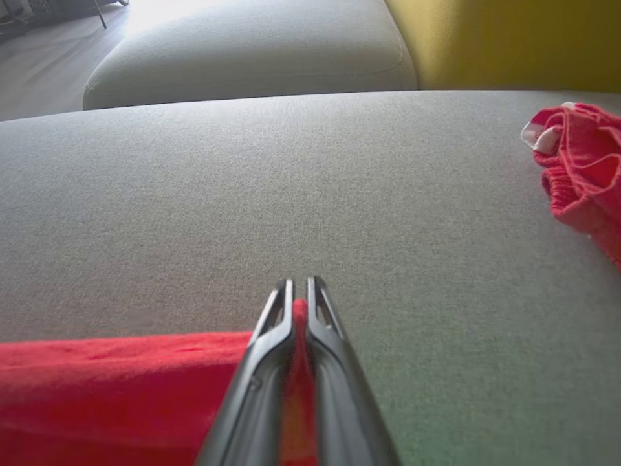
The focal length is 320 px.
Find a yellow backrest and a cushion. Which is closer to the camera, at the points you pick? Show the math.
Yellow backrest: at (605, 46), depth ~ 35.9 cm
Cushion: at (249, 47), depth ~ 50.5 cm
Compare the depths: 35.9 < 50.5
Closer to the camera: yellow backrest
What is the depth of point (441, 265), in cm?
17.5
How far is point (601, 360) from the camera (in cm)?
14.0
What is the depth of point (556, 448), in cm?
12.2
